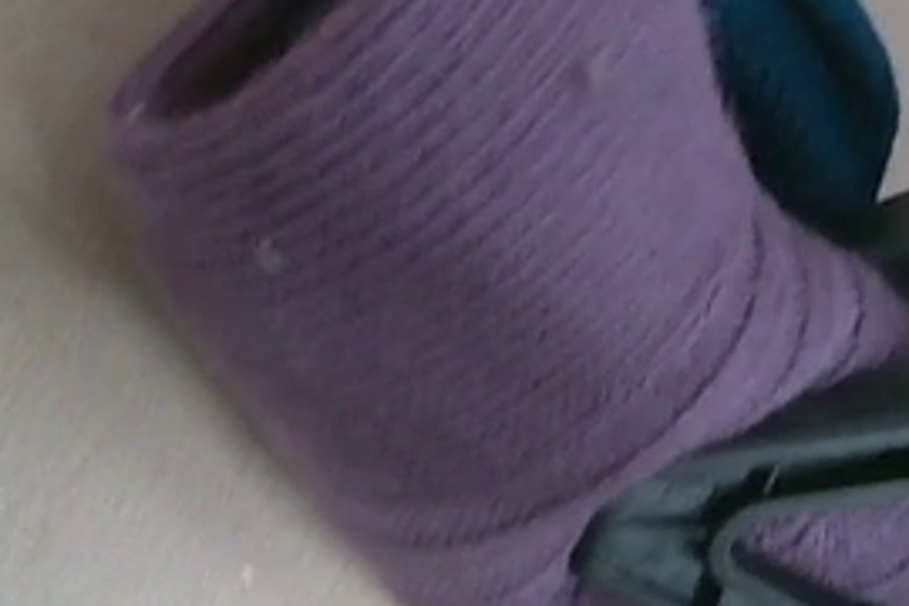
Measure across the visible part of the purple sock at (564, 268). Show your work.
Actual span ≈ 5.0 cm
Opposite edges: (288, 467), (737, 145)
Span in the image = √((737 − 288)² + (467 − 145)²) = 553 px
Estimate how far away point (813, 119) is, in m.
0.154
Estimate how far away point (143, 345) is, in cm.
12.2
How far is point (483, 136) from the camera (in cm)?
10.2
